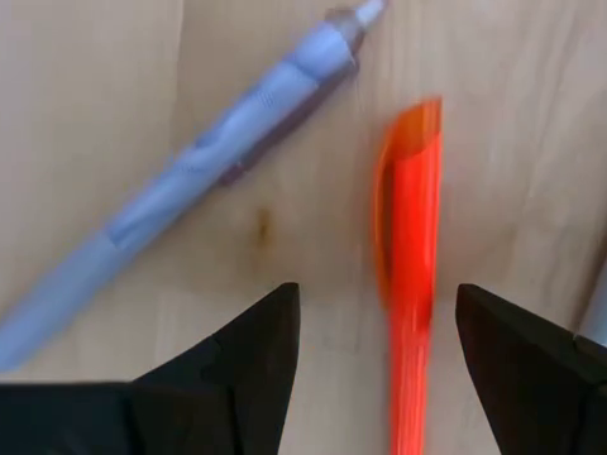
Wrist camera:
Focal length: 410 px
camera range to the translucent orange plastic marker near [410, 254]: 10.7cm
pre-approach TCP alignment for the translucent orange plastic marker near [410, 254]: right 0.9cm; up 1.2cm
